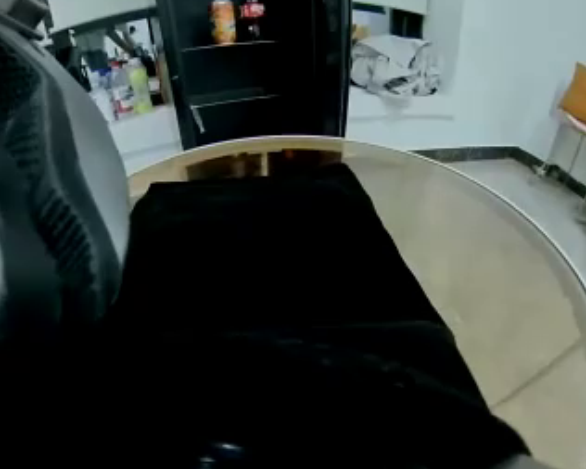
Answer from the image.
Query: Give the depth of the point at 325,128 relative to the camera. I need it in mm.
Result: Approx. 783 millimeters
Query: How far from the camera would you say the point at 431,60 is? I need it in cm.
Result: Approx. 123.9 centimeters
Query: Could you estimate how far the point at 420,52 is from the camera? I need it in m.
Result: Approx. 1.187 meters
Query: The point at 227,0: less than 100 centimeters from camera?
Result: Yes
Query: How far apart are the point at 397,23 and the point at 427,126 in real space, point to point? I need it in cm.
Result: Approx. 60.2 centimeters
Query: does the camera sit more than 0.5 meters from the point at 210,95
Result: Yes
